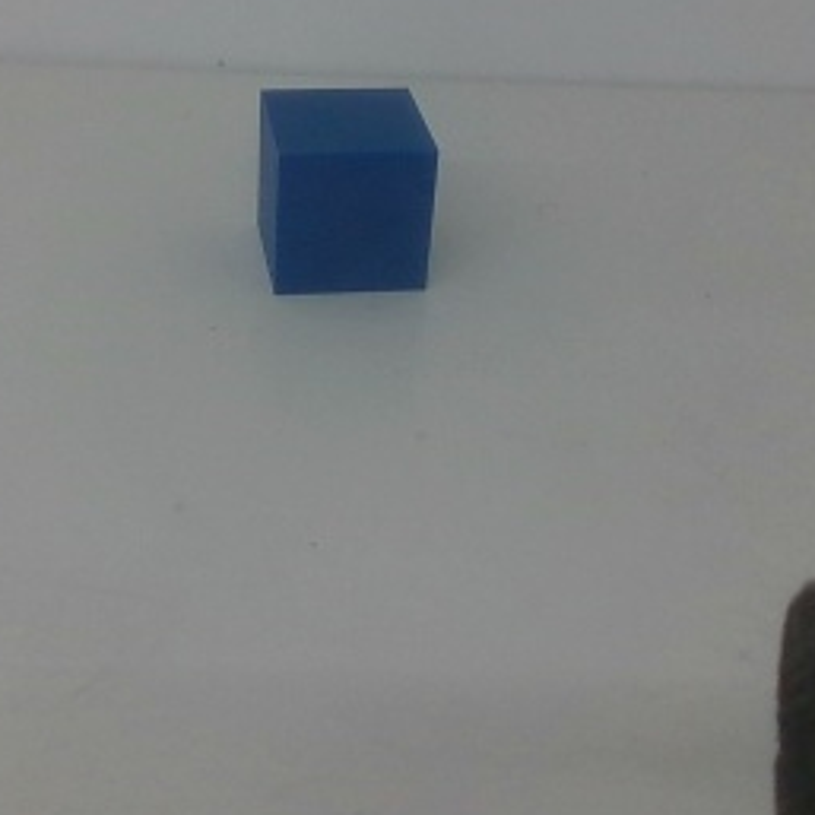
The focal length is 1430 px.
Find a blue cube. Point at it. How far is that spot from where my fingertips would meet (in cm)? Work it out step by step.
Where the fingertips would meet: at (355, 710), depth ≈ 11.9 cm
Blue cube: at (347, 144), depth ≈ 44.7 cm
Ahead = object depth - fingertip depth = 44.7 - 11.9 = 32.8 cm
Right of the fingertips ≈ 0.8 cm
Down from the fingertips ≈ -9.1 cm
Distance = √(ahead² + right² + down²) = √(32.8² + 0.8² + (-9.1)²) = 34.0 cm
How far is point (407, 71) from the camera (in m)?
0.630
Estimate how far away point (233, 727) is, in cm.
31.6
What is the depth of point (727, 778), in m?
0.307
